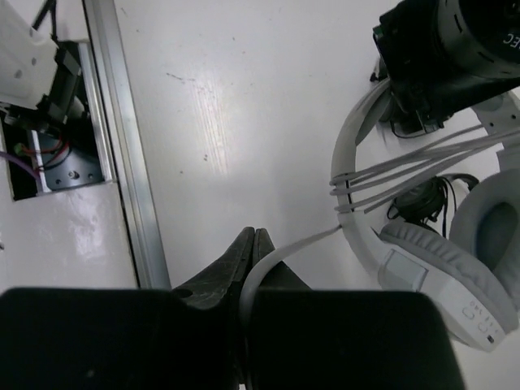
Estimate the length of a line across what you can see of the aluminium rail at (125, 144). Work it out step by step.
Physical span ≈ 3.7 cm
Edge pixels: (113, 147), (140, 141)
Apparent span = √((140 - 113)² + (147 - 141)²) = 28 px
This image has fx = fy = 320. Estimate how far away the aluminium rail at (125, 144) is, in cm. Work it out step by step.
Depth = focal length × physical span / apparent span = 320 × 3.7 / 28 = 42.3 cm
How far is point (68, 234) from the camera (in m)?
0.417
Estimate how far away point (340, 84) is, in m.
0.514
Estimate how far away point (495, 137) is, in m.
0.261
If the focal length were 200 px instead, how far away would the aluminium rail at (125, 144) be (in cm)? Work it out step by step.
Depth = focal length × physical span / apparent span = 200 × 3.7 / 28 = 26.4 cm
